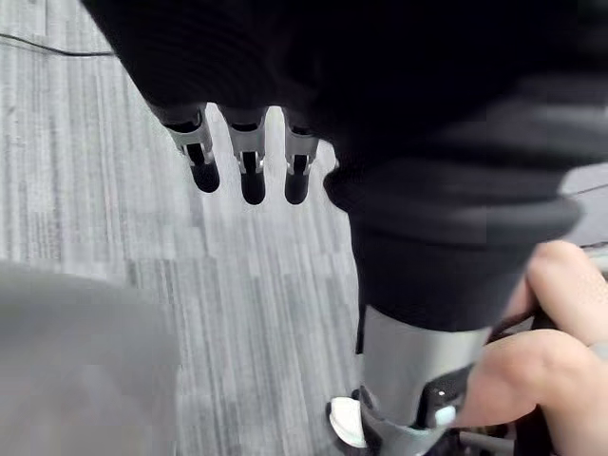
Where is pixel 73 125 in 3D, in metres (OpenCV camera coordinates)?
(-0.457, -0.218, 0.546)

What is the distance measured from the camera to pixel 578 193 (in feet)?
3.934

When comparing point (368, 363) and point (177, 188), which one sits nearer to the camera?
point (368, 363)

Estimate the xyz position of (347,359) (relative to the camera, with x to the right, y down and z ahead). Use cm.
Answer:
(11.9, 39.5, 93.2)

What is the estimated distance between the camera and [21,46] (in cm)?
51.0

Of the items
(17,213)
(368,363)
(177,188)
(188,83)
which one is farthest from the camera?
(177,188)

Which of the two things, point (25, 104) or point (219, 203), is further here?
point (219, 203)

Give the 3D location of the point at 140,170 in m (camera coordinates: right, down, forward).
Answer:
(-0.366, -0.146, 0.610)

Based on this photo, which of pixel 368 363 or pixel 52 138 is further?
pixel 52 138

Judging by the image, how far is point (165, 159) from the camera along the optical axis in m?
0.650

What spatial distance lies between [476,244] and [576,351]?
1.974 feet

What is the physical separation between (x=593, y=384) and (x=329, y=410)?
62.5 centimetres

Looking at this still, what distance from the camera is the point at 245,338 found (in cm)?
71.0

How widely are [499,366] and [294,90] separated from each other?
0.620 meters

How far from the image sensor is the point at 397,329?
0.086 m

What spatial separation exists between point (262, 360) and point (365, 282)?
2.381ft

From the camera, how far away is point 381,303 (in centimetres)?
8.0

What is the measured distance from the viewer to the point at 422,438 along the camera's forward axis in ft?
0.415

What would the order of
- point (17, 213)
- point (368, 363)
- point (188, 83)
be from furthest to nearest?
point (17, 213) > point (368, 363) > point (188, 83)

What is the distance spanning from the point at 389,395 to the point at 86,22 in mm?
869

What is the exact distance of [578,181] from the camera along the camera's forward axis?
47.42 inches

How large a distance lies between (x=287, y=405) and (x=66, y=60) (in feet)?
3.020

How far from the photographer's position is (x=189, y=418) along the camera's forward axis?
23.38 inches
